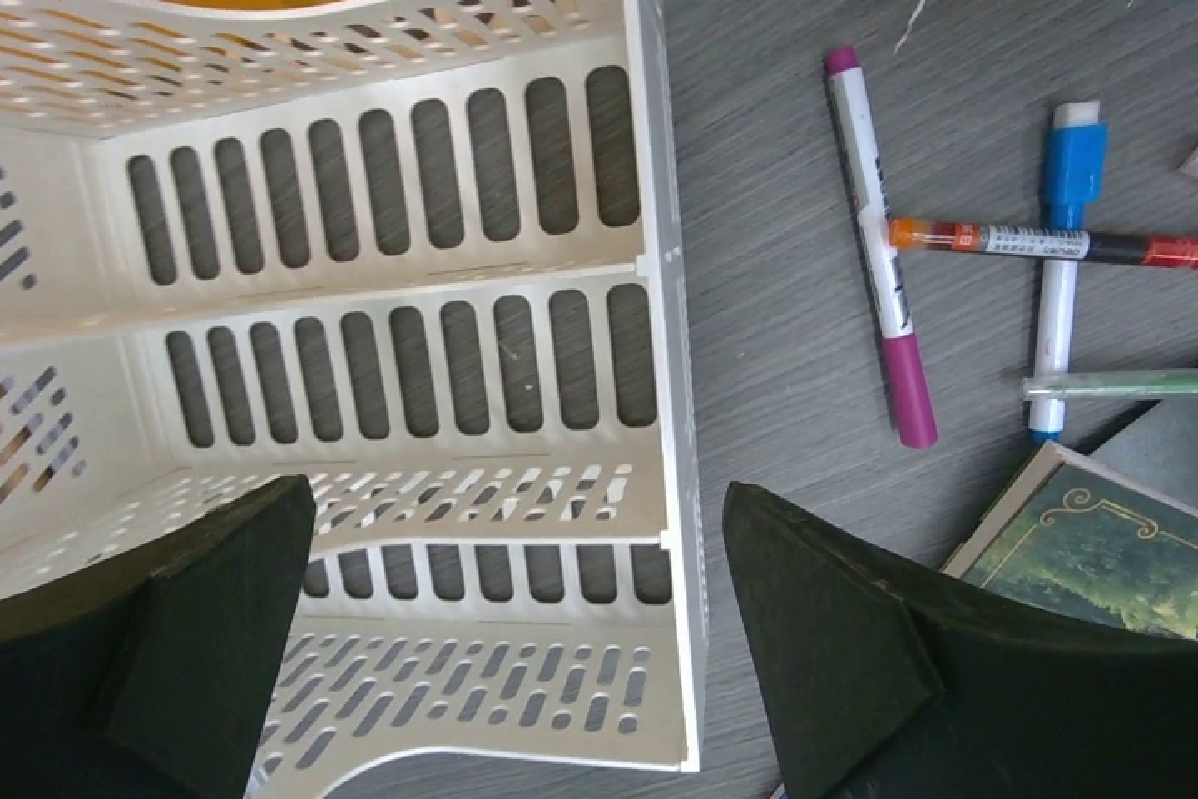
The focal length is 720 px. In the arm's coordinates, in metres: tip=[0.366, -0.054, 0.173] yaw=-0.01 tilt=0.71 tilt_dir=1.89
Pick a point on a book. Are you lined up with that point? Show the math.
Book: at (1089, 548)
Going straight down, the gripper lands at: (619, 373)
Gap right in the image ≈ 0.165 m
Gap up in the image ≈ -0.049 m
Image right, in the arm's axes = (cos(yaw), sin(yaw)) = (cos(-0.01), sin(-0.01)) = (1.000, -0.010)
Image up, in the arm's axes = (-sin(yaw), cos(yaw)) = (0.010, 1.000)
Move = gap right · image right + gap up · image up = 0.165 · (1.000, -0.010) + (-0.049) · (0.010, 1.000) = (0.165, -0.051) m
New position = tip + move = (0.366, -0.054) + (0.165, -0.051) = (0.531, -0.105) m
Distance to move = √(0.165² + (-0.051)²) = 0.173 m
Lined up (within 0.02 m)? 0.173 ≥ 0.02, so no
